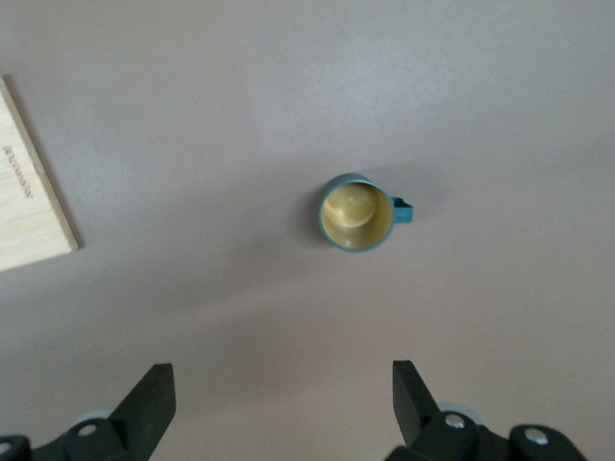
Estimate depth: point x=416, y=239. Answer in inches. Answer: The camera sees point x=416, y=239 at a depth of 19.8 inches.
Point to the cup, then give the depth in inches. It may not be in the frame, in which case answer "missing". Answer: x=357, y=212, 19.4 inches
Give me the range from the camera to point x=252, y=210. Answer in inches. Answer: Looking through the camera, point x=252, y=210 is about 19.7 inches away.
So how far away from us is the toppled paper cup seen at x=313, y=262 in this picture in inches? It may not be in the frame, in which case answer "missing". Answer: missing
